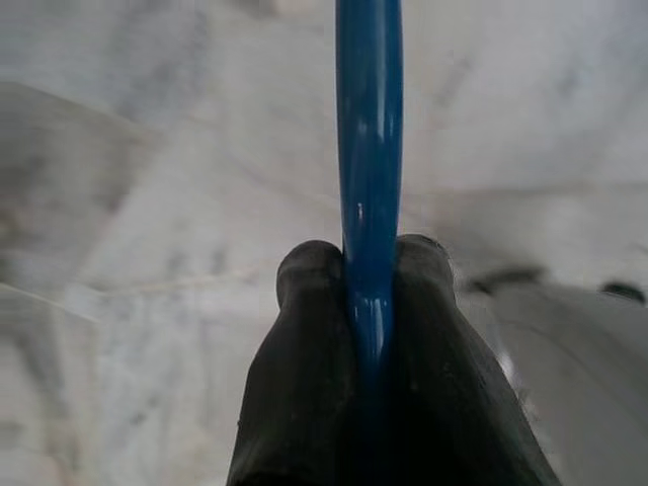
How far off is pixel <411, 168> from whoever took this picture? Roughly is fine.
About 62cm from the camera.
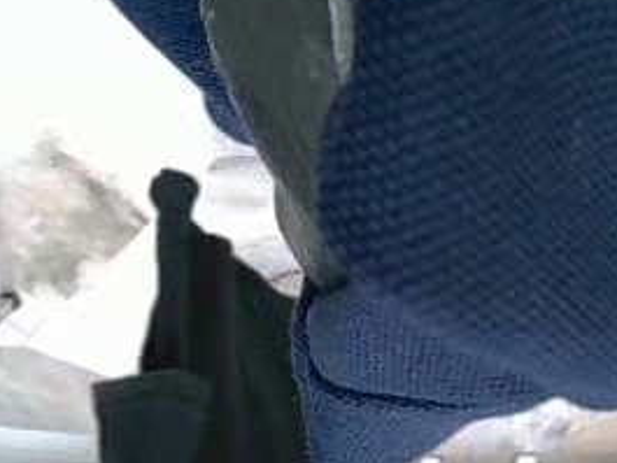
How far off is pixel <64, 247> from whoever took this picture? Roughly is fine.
About 129cm from the camera.
